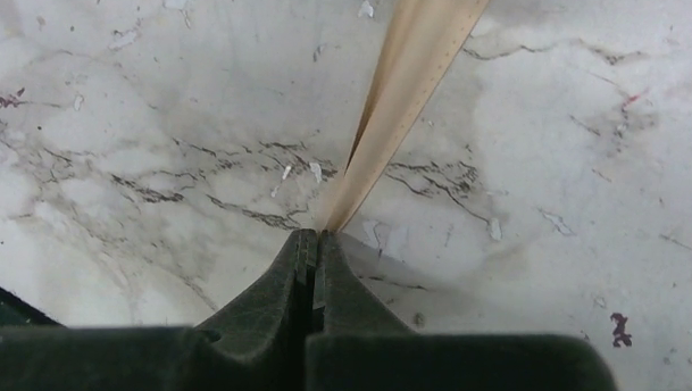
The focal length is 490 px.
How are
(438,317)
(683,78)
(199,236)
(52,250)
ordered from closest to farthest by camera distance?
(683,78) < (438,317) < (199,236) < (52,250)

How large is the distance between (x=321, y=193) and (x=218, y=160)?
0.037m

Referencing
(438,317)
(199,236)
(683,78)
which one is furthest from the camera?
(199,236)

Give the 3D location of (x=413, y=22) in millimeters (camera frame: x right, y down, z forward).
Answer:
(19, -48, 137)

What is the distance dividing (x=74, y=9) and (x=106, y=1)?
0.048 feet

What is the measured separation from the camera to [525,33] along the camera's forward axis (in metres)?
0.129

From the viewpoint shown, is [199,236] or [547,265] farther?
[199,236]

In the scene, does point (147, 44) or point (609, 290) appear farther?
point (147, 44)

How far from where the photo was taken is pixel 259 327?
0.255 ft

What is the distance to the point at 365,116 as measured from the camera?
14.5 cm

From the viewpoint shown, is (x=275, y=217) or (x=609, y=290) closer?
(x=609, y=290)

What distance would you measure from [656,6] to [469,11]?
44 millimetres

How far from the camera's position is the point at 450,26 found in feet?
0.439

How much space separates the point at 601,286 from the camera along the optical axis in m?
0.132

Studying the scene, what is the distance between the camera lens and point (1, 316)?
0.203 m

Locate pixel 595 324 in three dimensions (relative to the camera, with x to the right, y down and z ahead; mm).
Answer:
(67, 34, 134)

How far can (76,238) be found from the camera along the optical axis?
18.4 centimetres

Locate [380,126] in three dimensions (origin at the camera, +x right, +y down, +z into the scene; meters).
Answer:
(0.010, -0.020, 0.144)

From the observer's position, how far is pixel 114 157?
174 millimetres

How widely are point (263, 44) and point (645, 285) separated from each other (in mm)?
127

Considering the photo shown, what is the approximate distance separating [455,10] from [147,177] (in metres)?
0.115

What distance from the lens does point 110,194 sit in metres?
0.177

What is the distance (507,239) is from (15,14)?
191 mm
